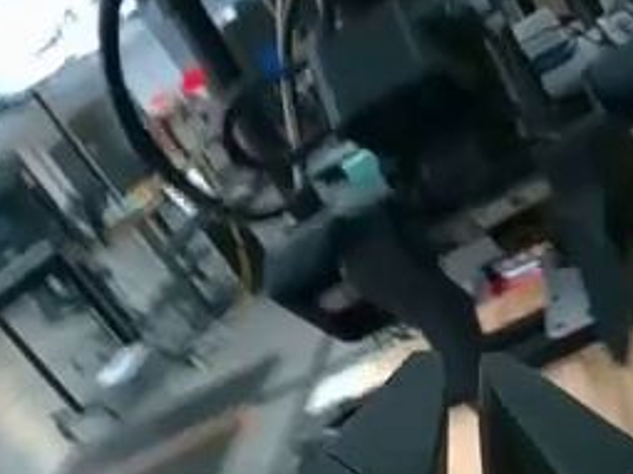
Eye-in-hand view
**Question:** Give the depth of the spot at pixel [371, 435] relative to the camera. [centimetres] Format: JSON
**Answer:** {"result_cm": 7.8}

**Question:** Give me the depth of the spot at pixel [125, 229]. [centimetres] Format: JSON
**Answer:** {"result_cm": 466.2}

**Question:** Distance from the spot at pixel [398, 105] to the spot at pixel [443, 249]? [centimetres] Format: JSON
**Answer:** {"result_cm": 6.8}

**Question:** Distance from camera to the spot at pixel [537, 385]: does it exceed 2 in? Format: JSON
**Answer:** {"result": true}

